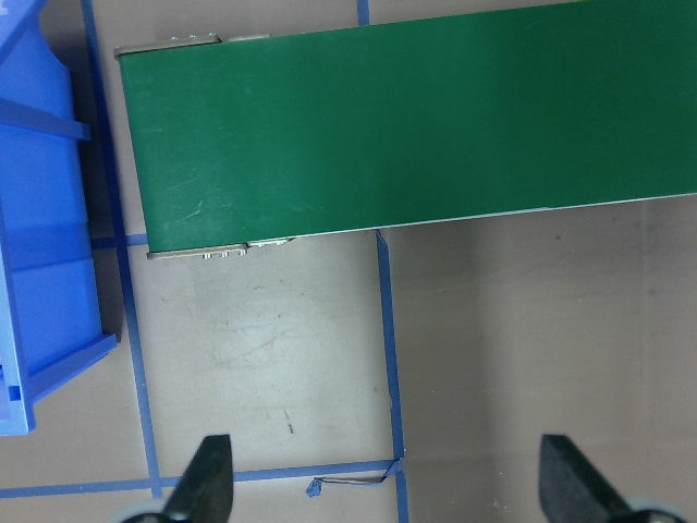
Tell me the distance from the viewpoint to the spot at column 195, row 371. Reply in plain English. The spot at column 195, row 371 is at a depth of 48.0 centimeters.
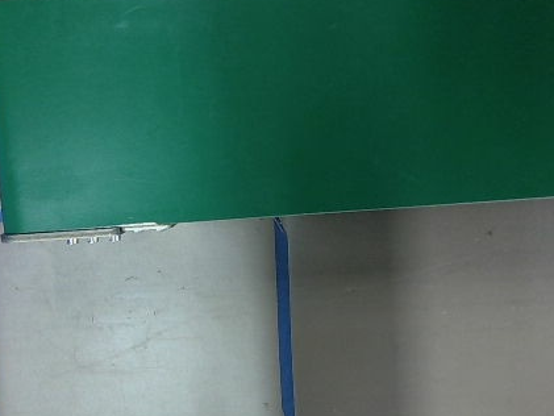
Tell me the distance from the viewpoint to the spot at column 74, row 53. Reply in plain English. The spot at column 74, row 53 is at a depth of 38.7 centimeters.
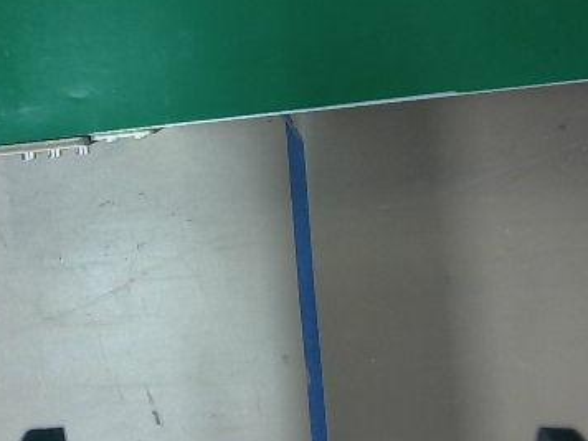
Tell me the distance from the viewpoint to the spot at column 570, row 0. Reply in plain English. The spot at column 570, row 0 is at a depth of 38.6 centimeters.
